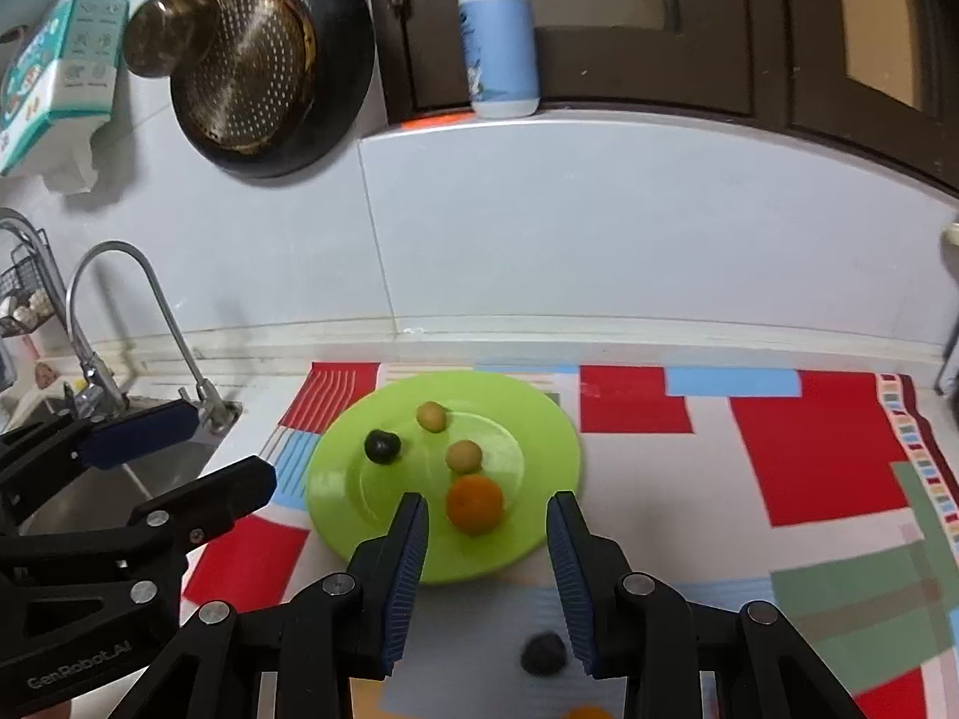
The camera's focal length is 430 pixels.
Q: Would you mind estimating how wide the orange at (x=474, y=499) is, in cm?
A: 3.8
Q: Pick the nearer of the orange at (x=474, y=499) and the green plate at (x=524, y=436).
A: orange
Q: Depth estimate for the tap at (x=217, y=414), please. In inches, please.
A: 16.7
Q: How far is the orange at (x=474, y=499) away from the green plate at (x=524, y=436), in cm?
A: 9.1
